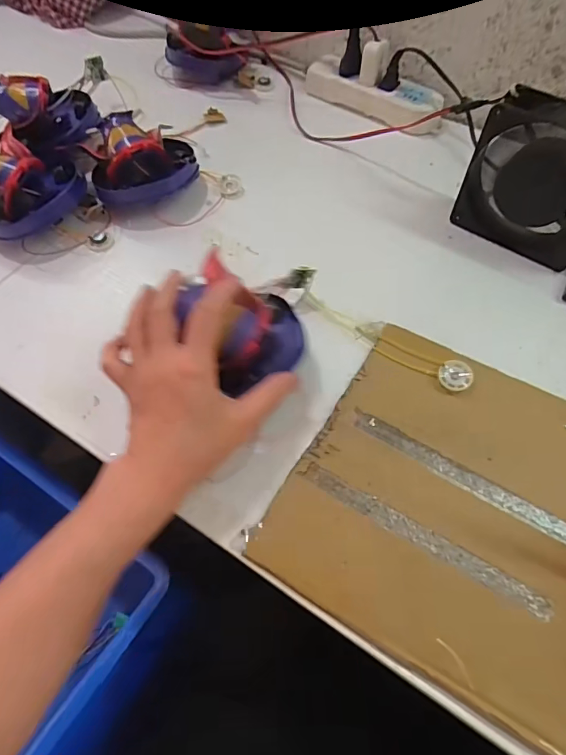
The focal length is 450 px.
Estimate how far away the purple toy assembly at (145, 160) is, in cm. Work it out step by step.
Endpoints: (92, 171), (198, 171)
Real size ≈ 11.1 cm
Apparent size = 198 - 92 = 106 px
Distance from the camera = focal length · real size / apparent size = 450 · 11.1 / 106 = 47.1 cm
